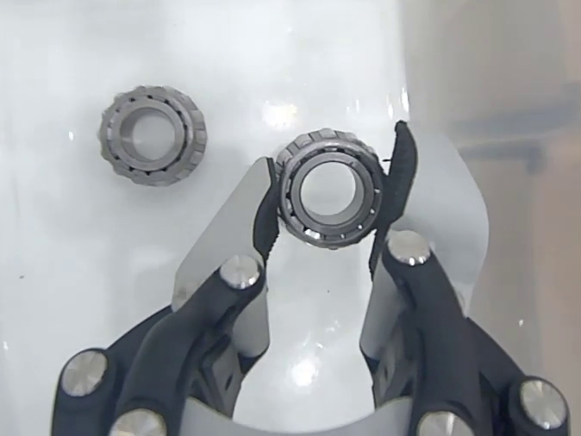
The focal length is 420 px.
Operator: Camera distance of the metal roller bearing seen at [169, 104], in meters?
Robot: 0.148 m
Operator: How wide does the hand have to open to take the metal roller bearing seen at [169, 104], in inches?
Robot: 1.4 in
